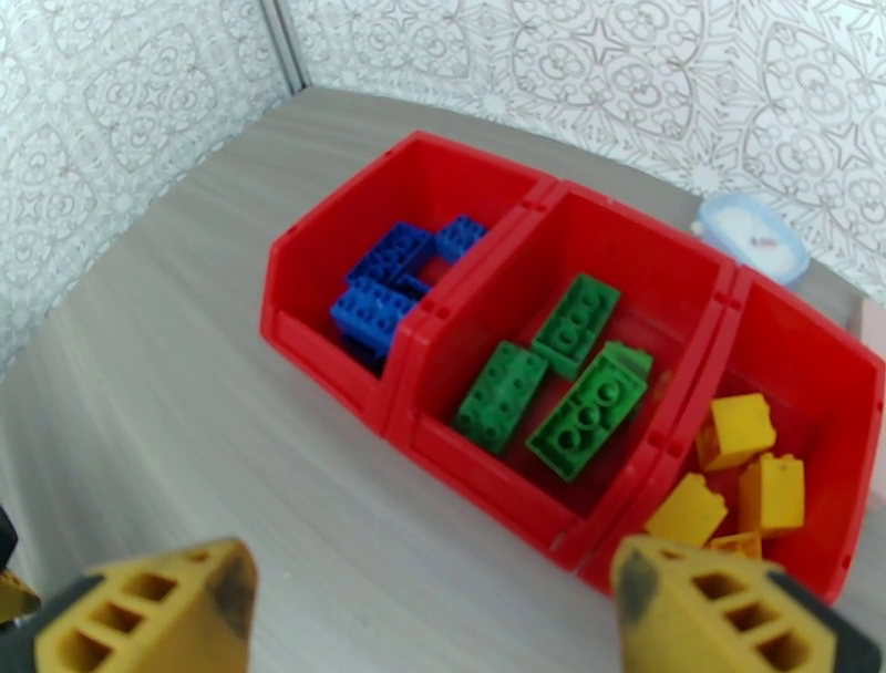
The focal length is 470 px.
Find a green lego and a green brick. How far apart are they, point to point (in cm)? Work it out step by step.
Green lego: at (607, 391), depth ≈ 23.4 cm
Green brick: at (491, 412), depth ≈ 24.9 cm
Gap in the image plane ≈ 6.2 cm
Depth gap = 24.9 - 23.4 = 1.5 cm
Distance = sqrt(gap in the image plane^2 + depth gap^2) = sqrt(6.2^2 + 1.5^2) = 6.4 cm
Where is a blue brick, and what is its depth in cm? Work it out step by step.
Position in the image: (456, 235)
Edge pixels: (439, 254), (474, 221)
Span in pixels = sqrt((474 - 439)^2 + (254 - 221)^2) = 48 px
True span ≈ 3.5 cm
Distance from the camera = focal length * true span / span in pixels = 470 * 3.5 / 48 = 34.3 cm
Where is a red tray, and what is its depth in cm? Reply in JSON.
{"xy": [776, 349], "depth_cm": 21.7}
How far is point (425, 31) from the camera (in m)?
0.435
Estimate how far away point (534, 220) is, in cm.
24.7
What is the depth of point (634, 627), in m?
0.076
